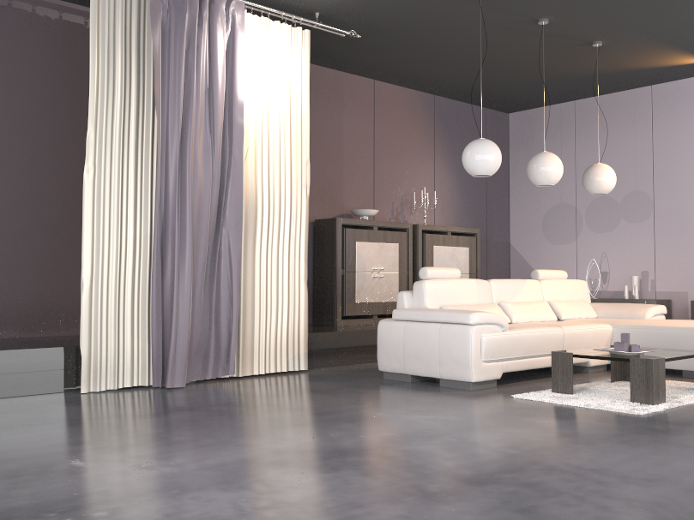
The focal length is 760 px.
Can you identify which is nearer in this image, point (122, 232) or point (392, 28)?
point (122, 232)

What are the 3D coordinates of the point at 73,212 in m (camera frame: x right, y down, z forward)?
(-2.21, -0.38, 6.17)

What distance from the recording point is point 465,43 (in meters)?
7.12

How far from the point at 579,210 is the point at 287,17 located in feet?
15.6

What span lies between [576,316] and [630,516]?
4.59 meters

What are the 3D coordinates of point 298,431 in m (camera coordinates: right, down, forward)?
(-0.23, 0.84, 3.75)

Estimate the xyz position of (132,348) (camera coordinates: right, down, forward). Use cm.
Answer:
(-147, 60, 525)

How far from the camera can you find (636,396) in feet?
14.9

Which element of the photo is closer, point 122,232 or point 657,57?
point 122,232

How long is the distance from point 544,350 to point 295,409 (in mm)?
2174

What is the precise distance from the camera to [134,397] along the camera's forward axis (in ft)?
15.9

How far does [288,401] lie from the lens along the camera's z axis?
470cm

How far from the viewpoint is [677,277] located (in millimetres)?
8326

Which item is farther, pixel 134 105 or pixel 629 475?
pixel 134 105

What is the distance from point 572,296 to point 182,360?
12.3 feet

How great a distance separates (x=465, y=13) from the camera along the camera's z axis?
6.32m

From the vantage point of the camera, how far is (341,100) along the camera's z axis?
26.6 ft

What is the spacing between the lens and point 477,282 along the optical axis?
623cm

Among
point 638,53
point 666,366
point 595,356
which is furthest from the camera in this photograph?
point 638,53

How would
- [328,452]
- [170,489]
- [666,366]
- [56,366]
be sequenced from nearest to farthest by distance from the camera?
[170,489], [328,452], [56,366], [666,366]

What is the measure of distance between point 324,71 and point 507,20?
7.21ft

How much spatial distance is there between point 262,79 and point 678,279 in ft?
17.0

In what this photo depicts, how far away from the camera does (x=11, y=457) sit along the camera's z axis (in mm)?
3216
